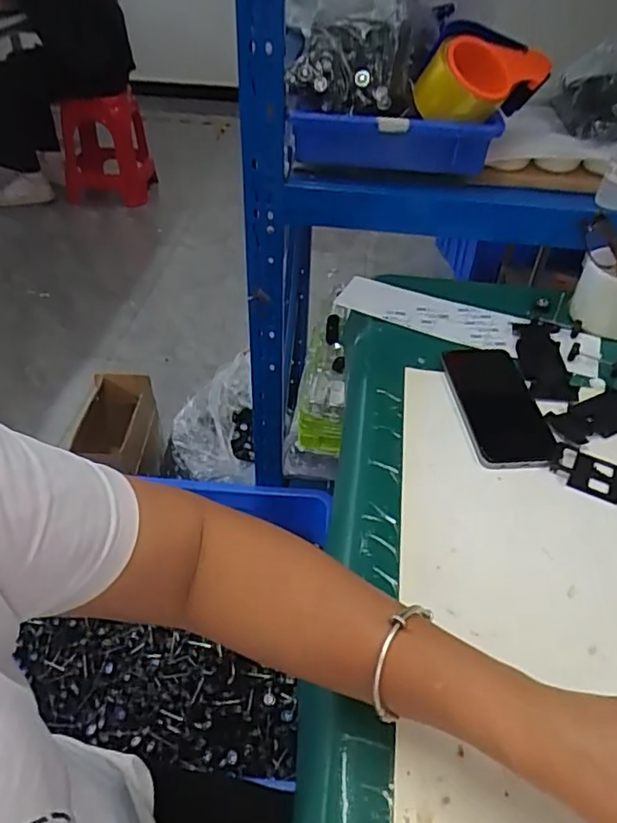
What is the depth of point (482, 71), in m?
0.635
